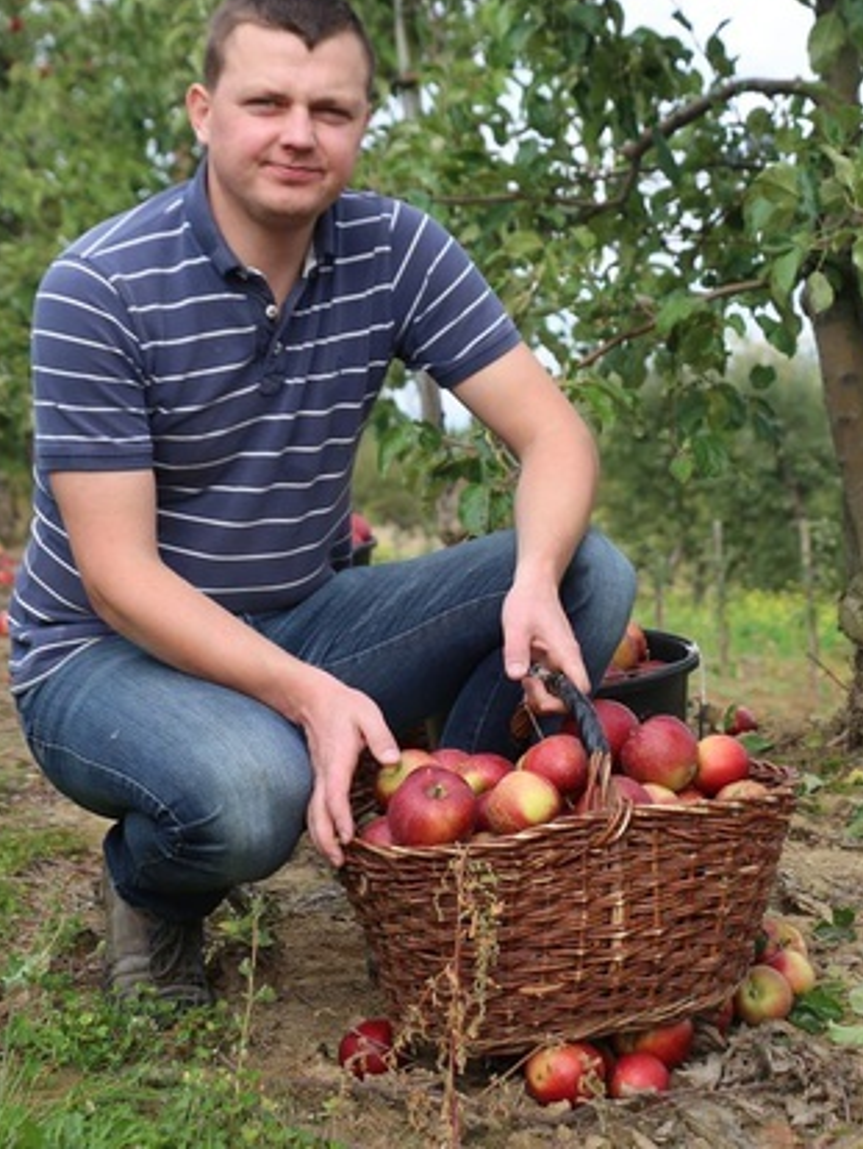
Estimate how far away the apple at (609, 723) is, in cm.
238.9
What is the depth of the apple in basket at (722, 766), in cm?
236.5
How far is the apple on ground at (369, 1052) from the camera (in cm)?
230.3
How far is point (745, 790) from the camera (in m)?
2.24
